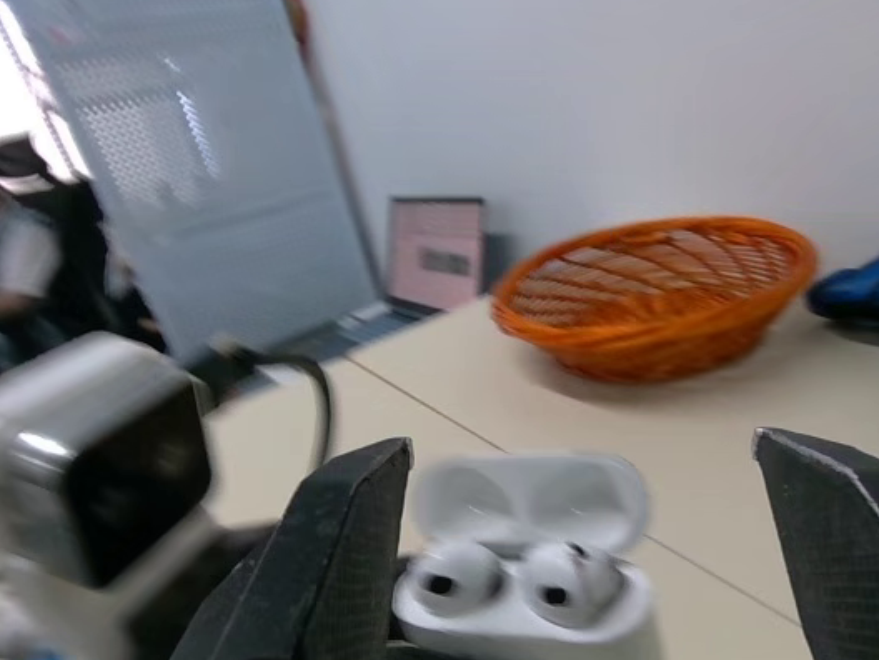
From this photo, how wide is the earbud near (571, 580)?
0.8 in.
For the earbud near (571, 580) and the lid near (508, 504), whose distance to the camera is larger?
The lid.
